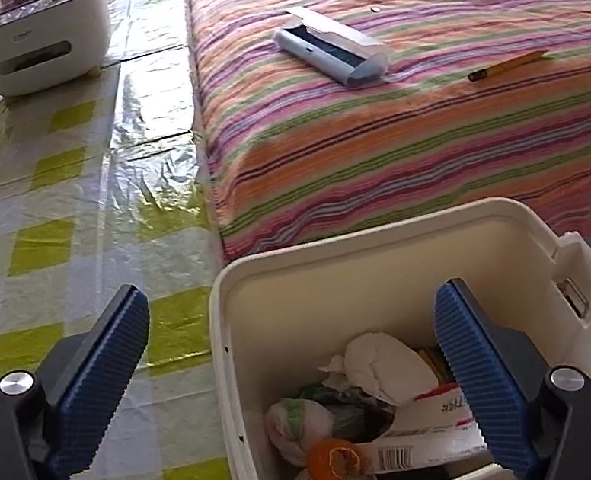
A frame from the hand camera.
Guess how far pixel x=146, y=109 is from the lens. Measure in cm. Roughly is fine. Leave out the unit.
47
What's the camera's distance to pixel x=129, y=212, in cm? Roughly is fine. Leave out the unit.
35
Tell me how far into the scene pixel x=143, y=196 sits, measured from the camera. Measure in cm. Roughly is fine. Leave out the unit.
36
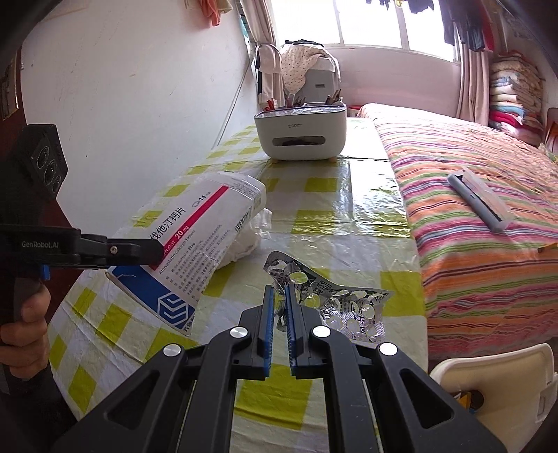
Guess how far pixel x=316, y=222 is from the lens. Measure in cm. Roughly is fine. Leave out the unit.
30
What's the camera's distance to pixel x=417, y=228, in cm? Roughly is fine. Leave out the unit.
28
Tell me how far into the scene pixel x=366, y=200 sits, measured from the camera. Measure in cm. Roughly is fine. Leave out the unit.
32
